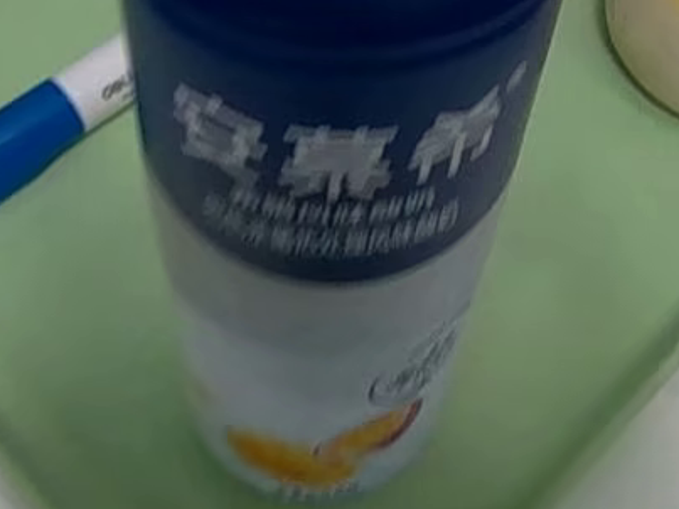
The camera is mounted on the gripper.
Work out how far the spot at pixel column 534, row 236 is from the camera's viewpoint.
Answer:
0.258m
Compute the depth of the spot at pixel column 583, row 75 in camera coordinates.
Answer:
0.282m
nearer the camera? the spot at pixel column 425, row 251 or the spot at pixel column 657, row 7
Answer:
the spot at pixel column 425, row 251
Report the depth value at the spot at pixel column 354, row 171.
Answer:
0.109m
What's the distance to the spot at pixel column 406, row 85 from the camera position?
Answer:
0.098m
What's the camera's distance to the spot at pixel column 642, row 489?
Answer:
0.235m
Any idea how far the spot at pixel column 354, row 171 is from the spot at pixel column 425, row 251?
Answer:
0.022m
